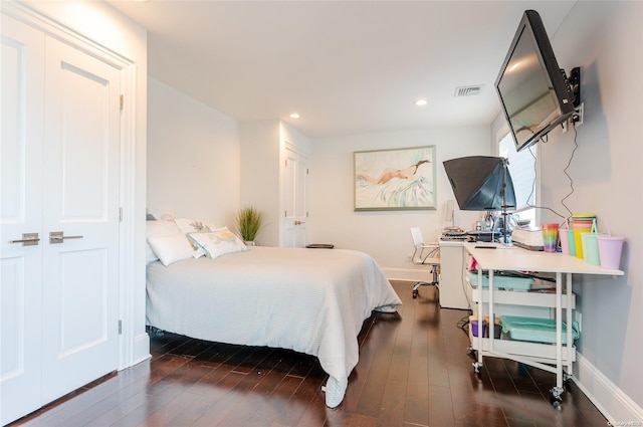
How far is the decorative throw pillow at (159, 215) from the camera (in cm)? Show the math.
Opposite edges: (146, 213), (176, 216)
True size ≈ 30.8 cm
Size in pixels = √((176 - 146)² + (216 - 213)²) = 30 px
Focal length ≈ 310 px
Depth = focal length · true size / size in pixels = 310 · 30.8 / 30 = 318.3 cm
